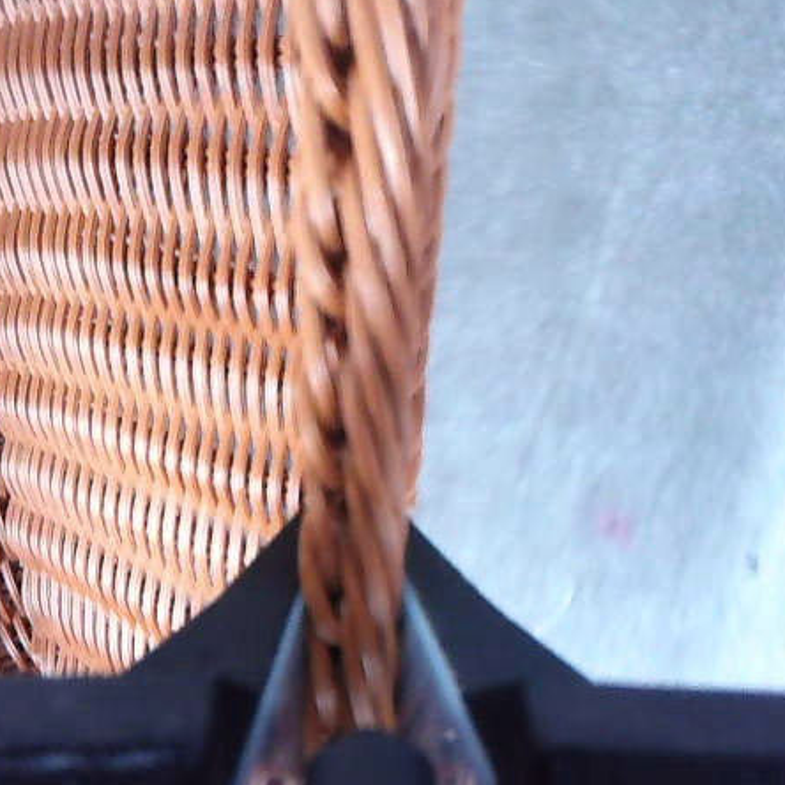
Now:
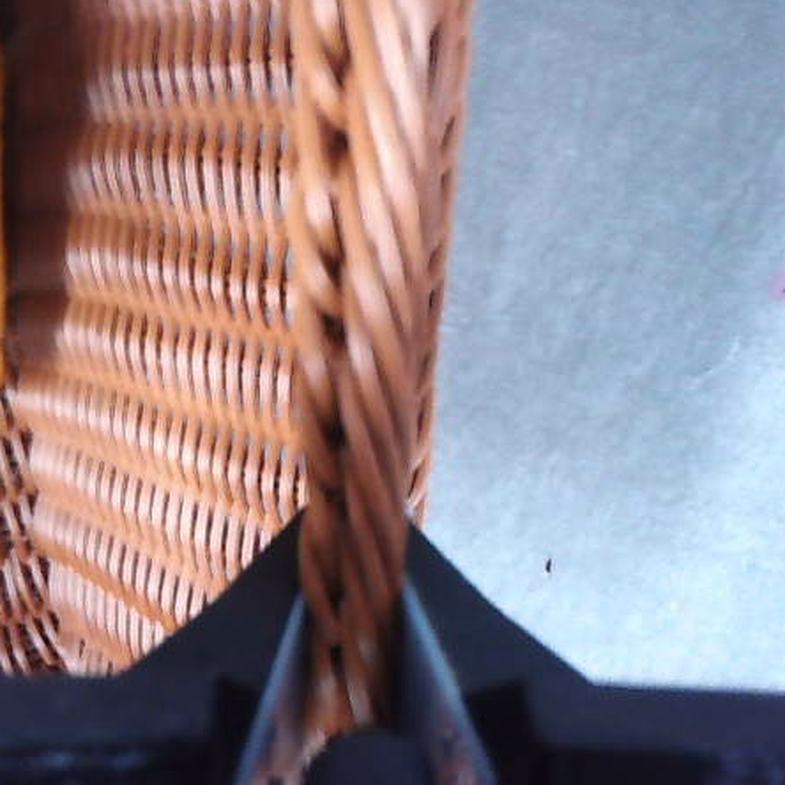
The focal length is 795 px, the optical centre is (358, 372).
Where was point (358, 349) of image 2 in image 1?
moved
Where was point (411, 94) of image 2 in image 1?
moved
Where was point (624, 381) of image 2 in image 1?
hidden
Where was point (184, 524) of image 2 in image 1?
moved
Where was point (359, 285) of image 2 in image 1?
moved
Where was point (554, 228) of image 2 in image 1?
hidden
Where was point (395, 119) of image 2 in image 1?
moved
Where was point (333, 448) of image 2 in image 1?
moved
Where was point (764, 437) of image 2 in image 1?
hidden
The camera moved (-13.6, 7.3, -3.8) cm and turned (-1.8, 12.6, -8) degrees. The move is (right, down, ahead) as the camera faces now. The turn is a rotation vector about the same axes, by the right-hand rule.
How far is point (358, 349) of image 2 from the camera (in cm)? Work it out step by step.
In image 1: it moved, so can't triangulate
Estimated depth ≈ 9.5 cm
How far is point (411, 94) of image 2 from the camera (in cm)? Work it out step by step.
In image 1: it moved, so can't triangulate
Estimated depth ≈ 8.8 cm
